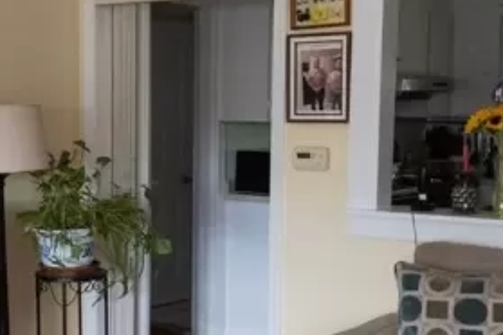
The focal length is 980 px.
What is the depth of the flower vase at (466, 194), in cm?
371.7
